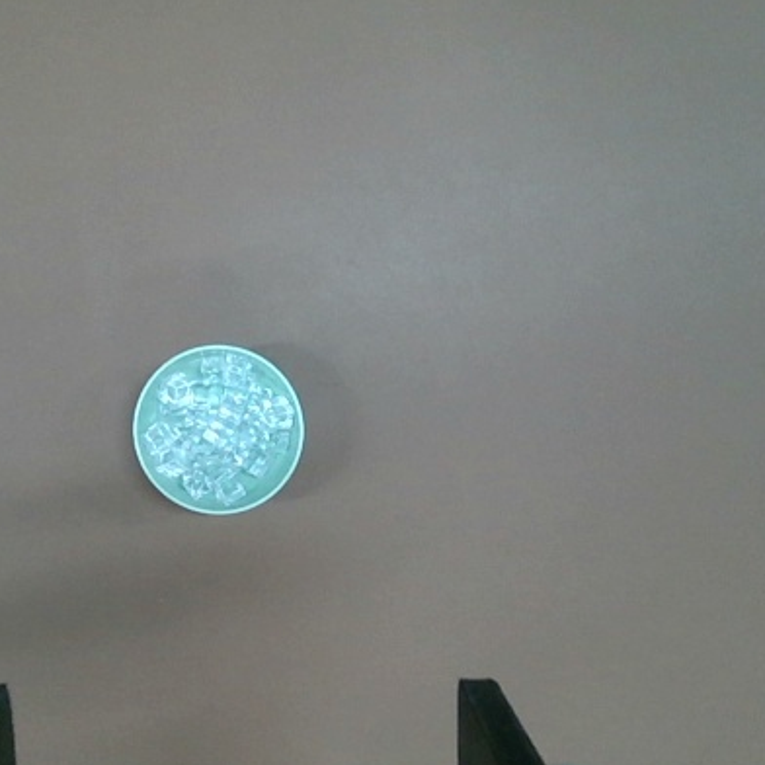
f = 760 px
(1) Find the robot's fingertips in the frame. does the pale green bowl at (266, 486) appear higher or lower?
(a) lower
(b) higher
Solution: b
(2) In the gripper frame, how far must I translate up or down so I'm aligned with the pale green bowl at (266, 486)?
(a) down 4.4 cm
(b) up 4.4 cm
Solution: a
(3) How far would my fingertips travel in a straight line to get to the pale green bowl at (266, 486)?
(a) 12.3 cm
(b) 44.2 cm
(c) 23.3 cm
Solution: b
